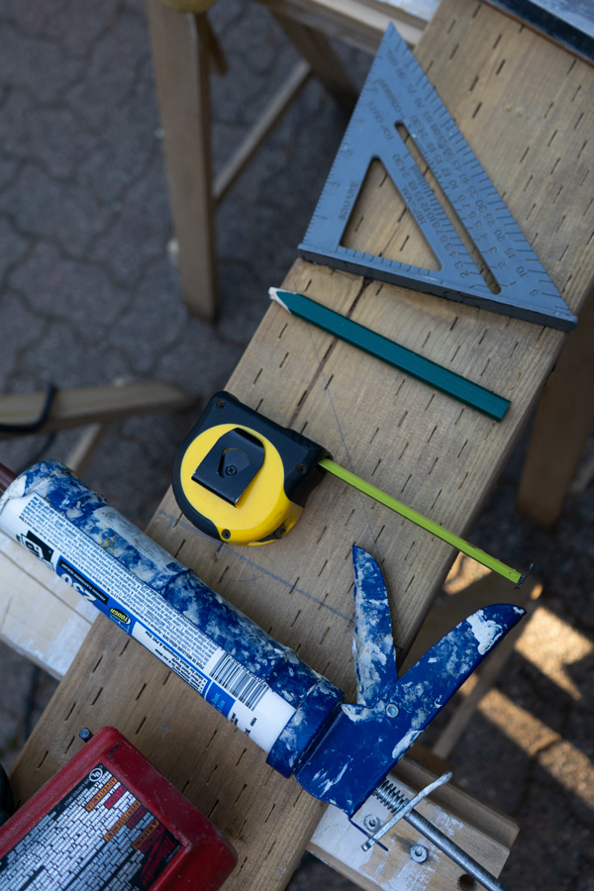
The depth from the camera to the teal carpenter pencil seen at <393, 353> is 58.9 centimeters.
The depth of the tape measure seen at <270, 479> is 55.7 centimeters.
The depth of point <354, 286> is 61.0 centimeters.
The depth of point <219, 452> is 56.3 centimeters.
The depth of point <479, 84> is 61.7 centimeters.
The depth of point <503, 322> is 59.2 centimeters.
